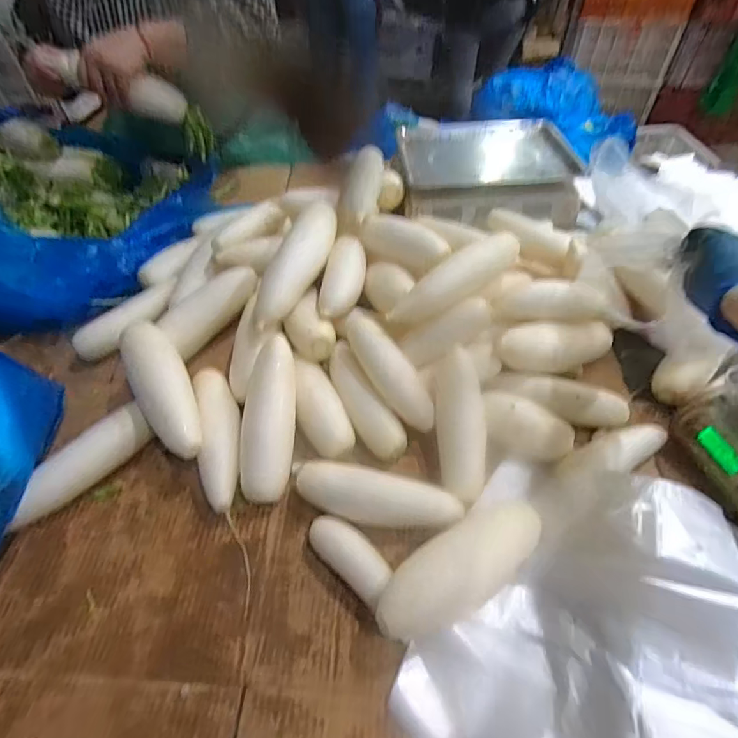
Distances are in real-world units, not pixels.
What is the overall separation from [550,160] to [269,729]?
3.276ft

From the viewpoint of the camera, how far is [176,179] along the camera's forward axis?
1.013 metres

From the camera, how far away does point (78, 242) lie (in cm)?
74.2

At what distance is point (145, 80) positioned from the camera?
0.823 meters

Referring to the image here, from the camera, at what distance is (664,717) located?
43.1cm

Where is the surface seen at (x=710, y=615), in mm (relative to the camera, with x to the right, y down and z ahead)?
(340, 246, 456)

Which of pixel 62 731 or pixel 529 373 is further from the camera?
pixel 529 373

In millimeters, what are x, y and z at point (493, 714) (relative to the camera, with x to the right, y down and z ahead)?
(117, 325, 429)

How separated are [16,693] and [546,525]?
586mm

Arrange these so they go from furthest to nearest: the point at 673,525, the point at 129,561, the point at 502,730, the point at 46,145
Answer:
the point at 46,145, the point at 129,561, the point at 673,525, the point at 502,730

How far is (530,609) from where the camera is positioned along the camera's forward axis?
19.38 inches

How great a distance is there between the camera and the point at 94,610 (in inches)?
20.30

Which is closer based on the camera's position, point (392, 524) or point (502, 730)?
point (502, 730)

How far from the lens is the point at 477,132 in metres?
1.002

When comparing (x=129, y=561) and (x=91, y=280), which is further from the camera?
(x=91, y=280)

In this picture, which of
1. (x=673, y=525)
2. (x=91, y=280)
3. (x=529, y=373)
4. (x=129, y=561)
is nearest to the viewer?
(x=673, y=525)

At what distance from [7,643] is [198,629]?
21.1cm

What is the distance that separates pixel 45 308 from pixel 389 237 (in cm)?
57.8

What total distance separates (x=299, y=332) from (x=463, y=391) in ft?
0.814

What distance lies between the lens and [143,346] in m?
0.594

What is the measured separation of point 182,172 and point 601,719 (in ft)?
3.782

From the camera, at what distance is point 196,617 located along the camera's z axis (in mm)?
508

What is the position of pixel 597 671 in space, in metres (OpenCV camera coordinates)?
(0.230, 0.305, 0.459)
